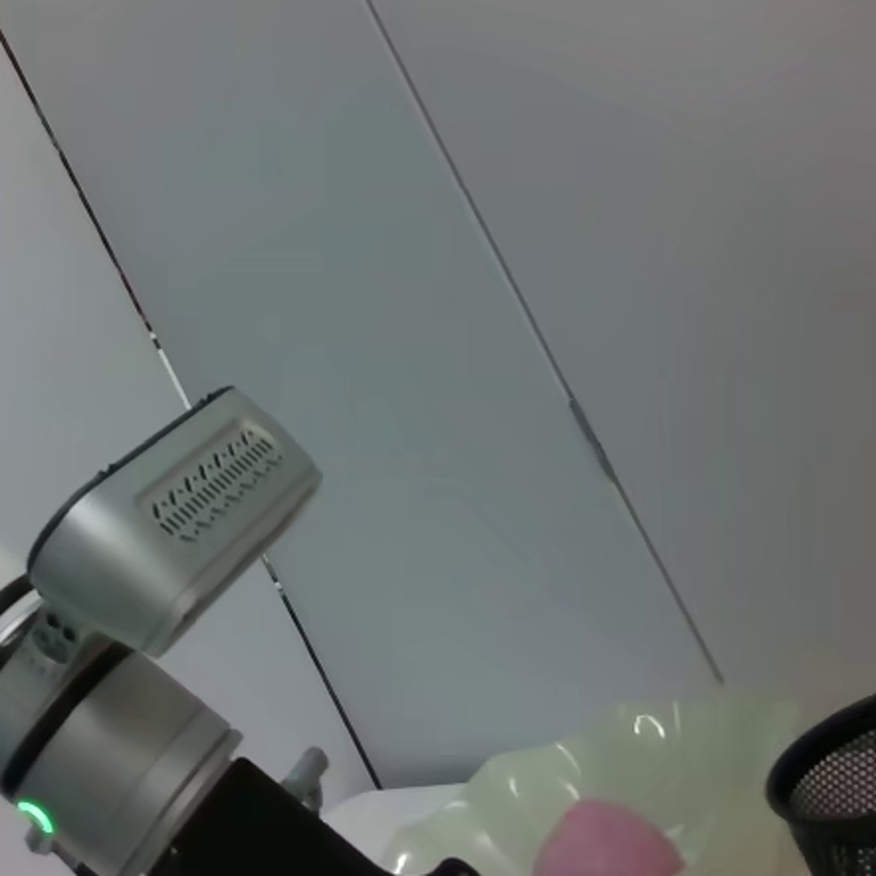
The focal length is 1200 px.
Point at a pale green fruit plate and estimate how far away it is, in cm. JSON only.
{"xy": [680, 767], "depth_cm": 58.7}
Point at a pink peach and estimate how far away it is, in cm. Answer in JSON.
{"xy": [611, 851], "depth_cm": 49.9}
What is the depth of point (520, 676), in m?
0.771
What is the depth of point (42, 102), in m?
0.977
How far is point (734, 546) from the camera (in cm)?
59.7
